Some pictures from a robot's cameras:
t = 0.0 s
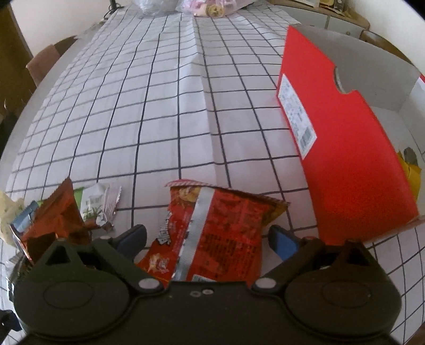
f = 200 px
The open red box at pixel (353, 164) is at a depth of 10.4 cm.
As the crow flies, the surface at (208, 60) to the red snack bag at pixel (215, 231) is 28.0 cm.
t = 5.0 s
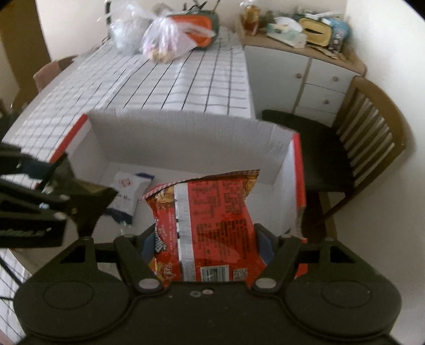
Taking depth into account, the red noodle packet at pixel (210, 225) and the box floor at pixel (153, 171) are 19.7 cm apart.
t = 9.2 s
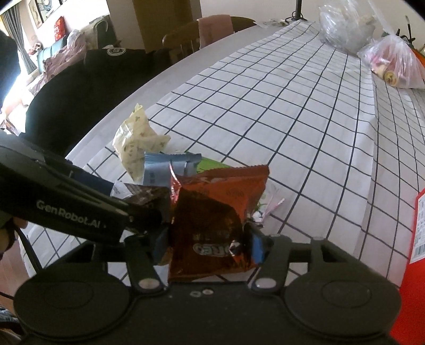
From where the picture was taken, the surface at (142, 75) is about 59.2 cm away.
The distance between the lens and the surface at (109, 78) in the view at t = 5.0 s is 48.1 cm.
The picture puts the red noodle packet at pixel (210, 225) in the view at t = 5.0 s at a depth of 11.4 cm.
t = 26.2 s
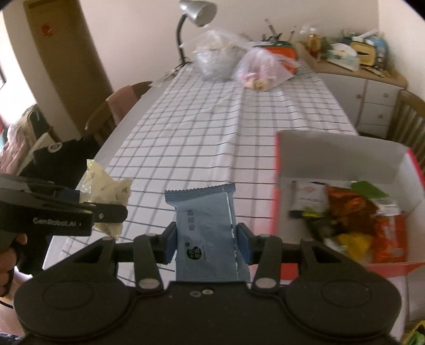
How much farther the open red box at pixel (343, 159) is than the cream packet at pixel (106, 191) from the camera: 9.5 cm.
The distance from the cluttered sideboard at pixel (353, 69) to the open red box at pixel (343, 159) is 74.3 cm.
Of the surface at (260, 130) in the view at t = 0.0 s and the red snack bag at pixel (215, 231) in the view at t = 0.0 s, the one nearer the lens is the red snack bag at pixel (215, 231) in the view at t = 0.0 s.
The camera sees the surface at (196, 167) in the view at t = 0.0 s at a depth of 18.9 cm.
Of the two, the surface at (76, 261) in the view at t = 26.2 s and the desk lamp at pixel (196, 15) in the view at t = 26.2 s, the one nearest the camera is the surface at (76, 261) in the view at t = 26.2 s.
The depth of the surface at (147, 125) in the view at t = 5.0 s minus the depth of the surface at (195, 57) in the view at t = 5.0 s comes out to -31.8 cm.
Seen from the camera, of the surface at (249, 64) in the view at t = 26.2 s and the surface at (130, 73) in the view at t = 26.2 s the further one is the surface at (130, 73) in the view at t = 26.2 s.
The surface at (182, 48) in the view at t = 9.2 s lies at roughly 63.7 cm from the camera.
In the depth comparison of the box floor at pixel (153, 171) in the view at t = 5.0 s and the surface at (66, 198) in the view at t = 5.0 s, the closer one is the surface at (66, 198) in the view at t = 5.0 s.
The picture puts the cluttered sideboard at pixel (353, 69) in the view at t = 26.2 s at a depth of 63.4 cm.
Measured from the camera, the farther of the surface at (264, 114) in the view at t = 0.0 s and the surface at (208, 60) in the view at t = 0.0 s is the surface at (208, 60) in the view at t = 0.0 s.
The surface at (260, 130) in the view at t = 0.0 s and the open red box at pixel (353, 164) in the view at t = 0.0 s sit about 12.0 cm from each other.
